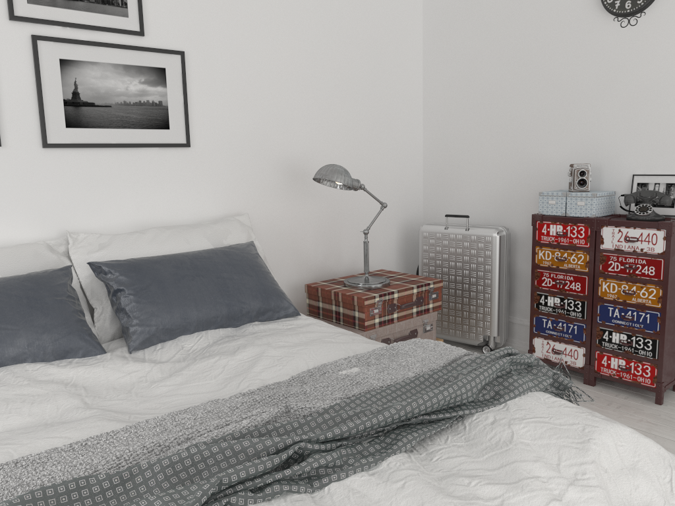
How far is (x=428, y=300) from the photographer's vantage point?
11.2 feet

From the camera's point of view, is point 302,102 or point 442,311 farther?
point 442,311

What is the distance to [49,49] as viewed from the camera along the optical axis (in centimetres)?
260

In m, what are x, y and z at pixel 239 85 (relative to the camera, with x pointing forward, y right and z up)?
(3.25, -0.54, 0.93)

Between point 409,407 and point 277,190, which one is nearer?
point 409,407

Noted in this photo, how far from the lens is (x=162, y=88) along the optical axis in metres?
2.96

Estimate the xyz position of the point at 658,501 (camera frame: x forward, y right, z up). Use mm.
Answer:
(1496, 822, -637)

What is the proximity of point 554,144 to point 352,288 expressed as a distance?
59.5 inches

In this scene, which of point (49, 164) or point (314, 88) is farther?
point (314, 88)

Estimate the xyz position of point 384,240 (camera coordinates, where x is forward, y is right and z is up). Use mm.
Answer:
(4142, 334, 91)

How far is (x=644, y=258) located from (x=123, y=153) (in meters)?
2.65

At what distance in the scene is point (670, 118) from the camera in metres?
3.03

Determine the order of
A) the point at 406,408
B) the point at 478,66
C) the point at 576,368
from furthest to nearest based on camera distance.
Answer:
the point at 478,66 → the point at 576,368 → the point at 406,408

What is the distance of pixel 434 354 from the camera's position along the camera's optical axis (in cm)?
211

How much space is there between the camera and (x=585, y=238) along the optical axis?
3.16 m

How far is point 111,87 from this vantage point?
280 centimetres

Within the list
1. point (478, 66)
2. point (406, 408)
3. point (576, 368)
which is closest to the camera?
point (406, 408)

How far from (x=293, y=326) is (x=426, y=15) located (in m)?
2.64

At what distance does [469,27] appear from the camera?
12.7ft

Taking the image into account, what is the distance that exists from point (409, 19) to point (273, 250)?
1922 mm

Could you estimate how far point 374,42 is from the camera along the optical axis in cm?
389

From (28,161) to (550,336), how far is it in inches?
113

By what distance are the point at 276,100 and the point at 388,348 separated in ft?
6.08
